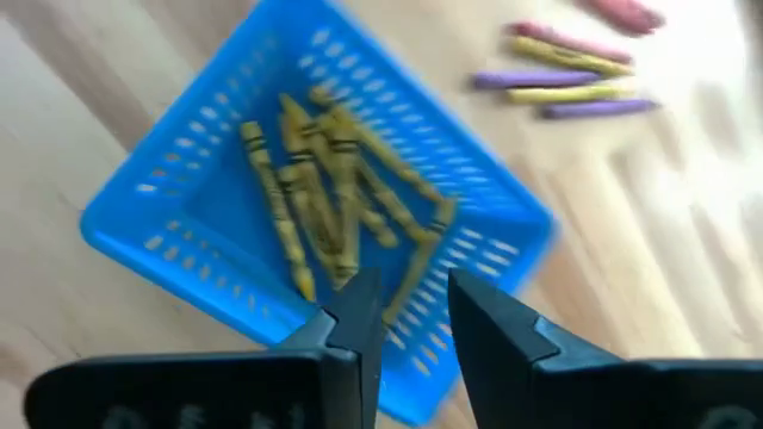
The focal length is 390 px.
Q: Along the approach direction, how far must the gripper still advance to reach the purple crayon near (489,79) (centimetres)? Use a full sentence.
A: Ignoring sideways offset, the purple crayon near (489,79) is ahead of the fingertips along the gripper's axis by 13.3 centimetres.
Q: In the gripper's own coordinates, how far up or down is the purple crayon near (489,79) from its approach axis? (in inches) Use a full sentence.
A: In gripper coordinates, the vertical correction needed to align with the purple crayon near (489,79) is 2.0 inches up.
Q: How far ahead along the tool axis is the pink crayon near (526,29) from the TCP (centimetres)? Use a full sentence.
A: Only counting the approach direction, the pink crayon near (526,29) is forward of the fingertip plane by 14.9 centimetres.
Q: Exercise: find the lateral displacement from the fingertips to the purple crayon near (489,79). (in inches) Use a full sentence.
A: Measured sideways from the fingers, the position of the purple crayon near (489,79) is 1.8 inches to the right.
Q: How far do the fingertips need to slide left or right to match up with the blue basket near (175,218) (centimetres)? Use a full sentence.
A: The off-center distance of the blue basket near (175,218) from the gripper centerline is 10.4 centimetres to the left.
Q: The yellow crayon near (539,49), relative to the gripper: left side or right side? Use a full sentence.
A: To bring the tool in line with the yellow crayon near (539,49), nudge it right.
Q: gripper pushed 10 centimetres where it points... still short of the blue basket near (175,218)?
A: no
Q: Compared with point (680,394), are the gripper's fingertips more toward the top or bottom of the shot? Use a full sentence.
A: The gripper's fingertips are closer to the top edge than point (680,394).
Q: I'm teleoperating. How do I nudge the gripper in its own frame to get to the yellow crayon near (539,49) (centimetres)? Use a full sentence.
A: Using the gripper's own axes, the move from the fingertips to the yellow crayon near (539,49) is 7.7 centimetres to the right, 6.7 centimetres up and 14.8 centimetres forward.
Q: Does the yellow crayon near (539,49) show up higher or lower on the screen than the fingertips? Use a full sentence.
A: The yellow crayon near (539,49) is higher in the image.
